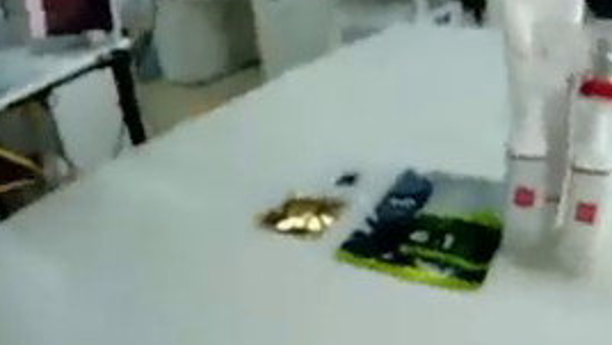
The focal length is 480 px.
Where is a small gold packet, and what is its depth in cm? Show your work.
Position in the image: (307, 211)
Endpoints: (261, 217), (336, 217)
Size in pixels = 336 - 261 = 75 px
Physical size ~ 6.7 cm
Distance = focal length * physical size / size in pixels = 480 * 6.7 / 75 = 42.9 cm
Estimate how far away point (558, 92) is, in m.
0.278
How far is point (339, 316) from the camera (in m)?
0.298
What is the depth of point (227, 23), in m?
3.556
